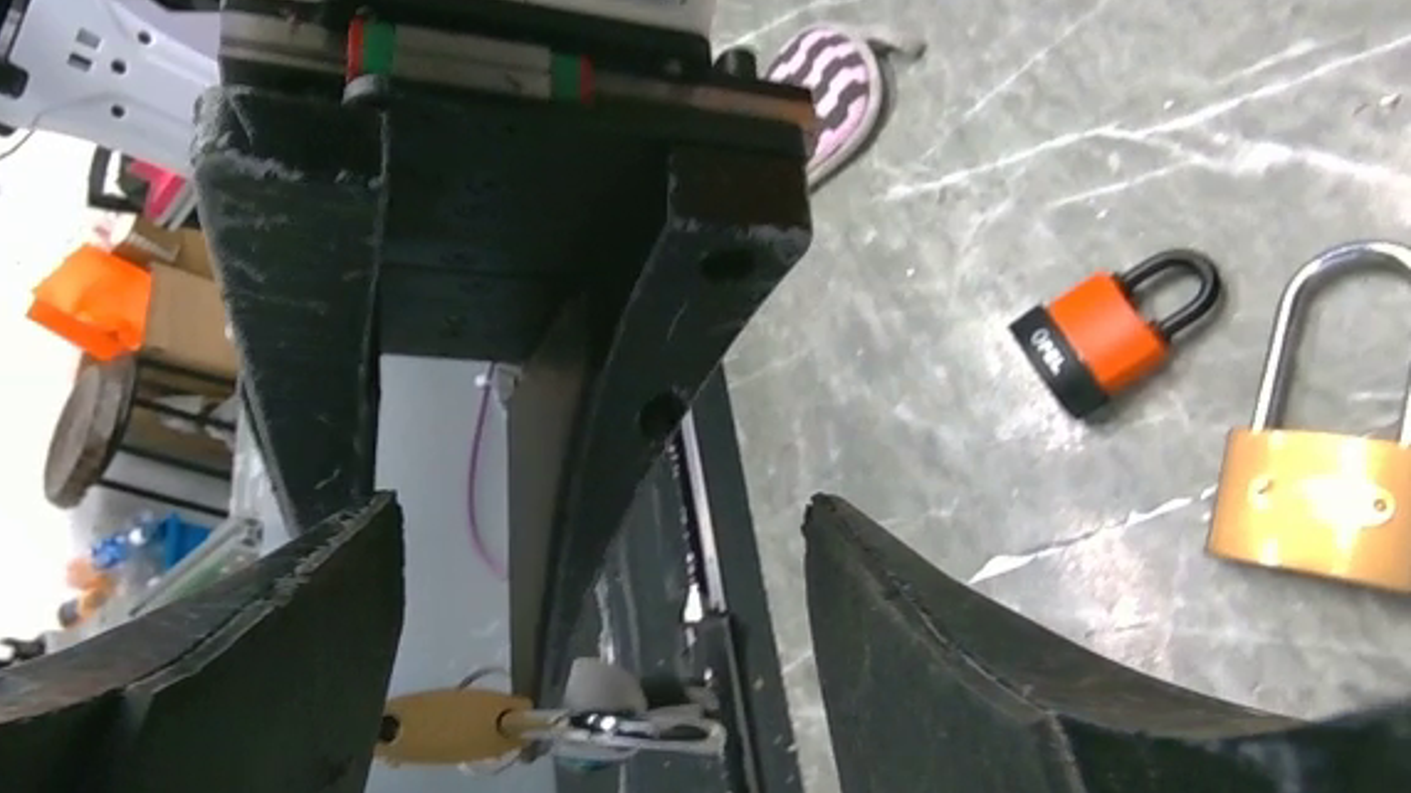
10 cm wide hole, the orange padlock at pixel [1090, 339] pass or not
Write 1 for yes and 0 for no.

1

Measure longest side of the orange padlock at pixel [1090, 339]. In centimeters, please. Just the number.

7.3

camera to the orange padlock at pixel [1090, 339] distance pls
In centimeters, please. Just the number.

36.7

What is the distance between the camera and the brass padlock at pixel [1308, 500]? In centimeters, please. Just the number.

30.6

